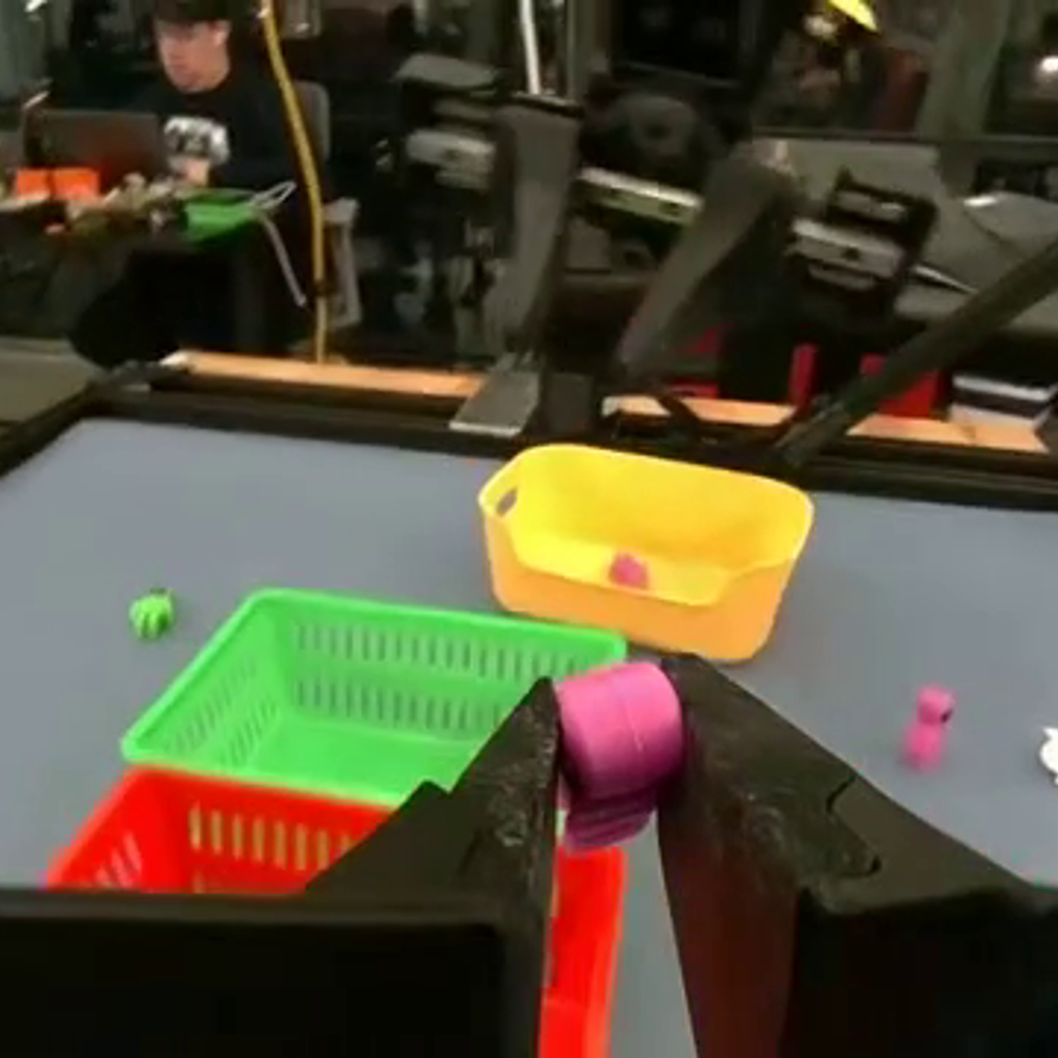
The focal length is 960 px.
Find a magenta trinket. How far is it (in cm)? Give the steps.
Pixel: (624, 730)
Edge pixels: (616, 664), (630, 840)
Apparent span = √((630 - 616)² + (840 - 664)²) = 177 px
Physical span ≈ 2.0 cm
Depth = focal length · physical span / apparent span = 960 · 2.0 / 177 = 10.8 cm
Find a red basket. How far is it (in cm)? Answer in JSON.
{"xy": [236, 839], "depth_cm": 29.5}
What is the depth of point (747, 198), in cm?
29.0
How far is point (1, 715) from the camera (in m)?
0.407
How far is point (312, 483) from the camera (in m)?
0.624
